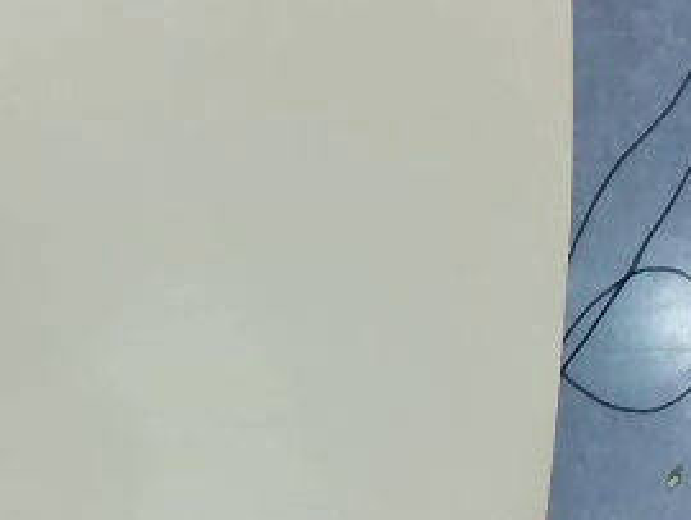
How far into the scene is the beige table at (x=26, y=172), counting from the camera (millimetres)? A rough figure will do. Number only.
559
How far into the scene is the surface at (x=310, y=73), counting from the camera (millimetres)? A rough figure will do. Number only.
537
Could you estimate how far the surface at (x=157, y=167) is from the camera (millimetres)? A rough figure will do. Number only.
553
